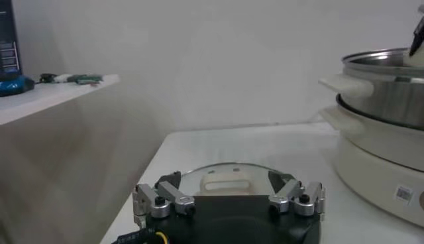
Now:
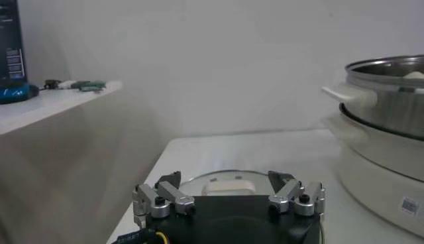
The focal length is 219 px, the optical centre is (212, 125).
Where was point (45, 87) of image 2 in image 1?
[41, 81]
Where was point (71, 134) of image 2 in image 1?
[68, 128]
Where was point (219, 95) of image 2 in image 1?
[217, 88]
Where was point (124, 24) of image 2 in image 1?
[120, 17]
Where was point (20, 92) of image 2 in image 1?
[15, 85]
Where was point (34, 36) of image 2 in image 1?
[28, 29]
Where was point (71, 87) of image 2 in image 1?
[67, 80]
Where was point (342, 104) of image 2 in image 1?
[338, 95]
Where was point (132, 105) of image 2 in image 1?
[130, 99]
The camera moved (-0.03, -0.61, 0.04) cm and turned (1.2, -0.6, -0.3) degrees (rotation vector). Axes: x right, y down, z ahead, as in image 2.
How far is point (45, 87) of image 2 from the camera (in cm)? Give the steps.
Match in image 1: (41, 81)
Lens distortion: small
With the camera's turn undone = (41, 81) rotated by (-1.2, 0.6, 0.3) degrees = (46, 85)
Disparity in y = 85 - 87 = -2 px, too small to triangulate
Estimated depth ~ 55.7 cm
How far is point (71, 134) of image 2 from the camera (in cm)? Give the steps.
Match in image 1: (68, 128)
Lens distortion: small
With the camera's turn undone = (68, 128) rotated by (-1.2, 0.6, 0.3) degrees = (71, 132)
Disparity in y = 132 - 134 = -2 px, too small to triangulate
Estimated depth ~ 76.7 cm
